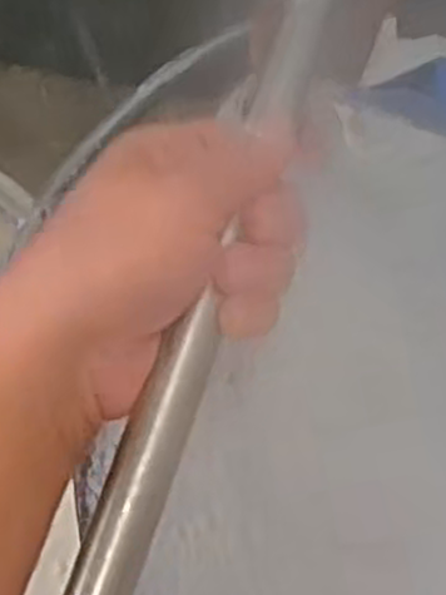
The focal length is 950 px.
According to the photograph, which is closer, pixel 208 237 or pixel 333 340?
pixel 208 237

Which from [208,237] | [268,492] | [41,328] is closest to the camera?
[41,328]

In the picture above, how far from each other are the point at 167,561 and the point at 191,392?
0.669ft

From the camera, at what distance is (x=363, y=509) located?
485 millimetres

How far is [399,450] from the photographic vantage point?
0.50 m

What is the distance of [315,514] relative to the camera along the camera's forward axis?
483 mm

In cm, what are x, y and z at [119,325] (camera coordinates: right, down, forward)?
(-2.9, 0.7, 27.2)

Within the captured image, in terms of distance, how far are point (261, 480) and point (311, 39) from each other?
0.792ft

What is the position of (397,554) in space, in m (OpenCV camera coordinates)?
(0.085, 0.123, 0.478)

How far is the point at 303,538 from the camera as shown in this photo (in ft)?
1.57

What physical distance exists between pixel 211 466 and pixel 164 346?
8.29 inches

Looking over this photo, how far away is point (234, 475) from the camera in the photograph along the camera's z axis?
0.49 m

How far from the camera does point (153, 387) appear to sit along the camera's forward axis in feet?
0.94

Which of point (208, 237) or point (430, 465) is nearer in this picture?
point (208, 237)

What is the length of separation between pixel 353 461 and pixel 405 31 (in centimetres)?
29.7

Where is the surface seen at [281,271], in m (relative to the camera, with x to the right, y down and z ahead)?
(0.019, -0.009, 0.314)

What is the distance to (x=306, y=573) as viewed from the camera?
473mm

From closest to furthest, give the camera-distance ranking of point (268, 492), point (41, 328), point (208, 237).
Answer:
point (41, 328)
point (208, 237)
point (268, 492)

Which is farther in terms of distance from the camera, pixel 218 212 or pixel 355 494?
pixel 355 494

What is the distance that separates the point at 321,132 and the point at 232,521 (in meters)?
0.21

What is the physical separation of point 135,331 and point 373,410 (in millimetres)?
253

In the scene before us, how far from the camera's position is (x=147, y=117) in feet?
2.15

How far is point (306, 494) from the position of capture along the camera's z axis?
486 millimetres
